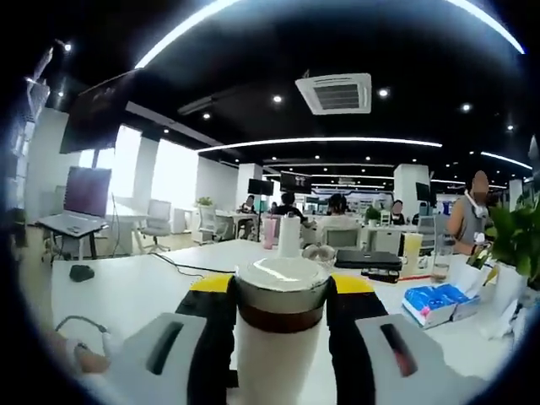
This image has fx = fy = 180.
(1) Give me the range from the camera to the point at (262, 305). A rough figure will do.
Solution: 8 centimeters
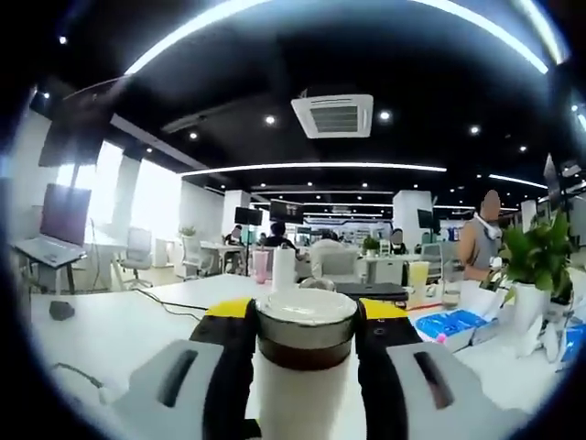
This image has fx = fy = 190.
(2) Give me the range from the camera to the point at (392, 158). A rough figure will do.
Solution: 371 centimeters
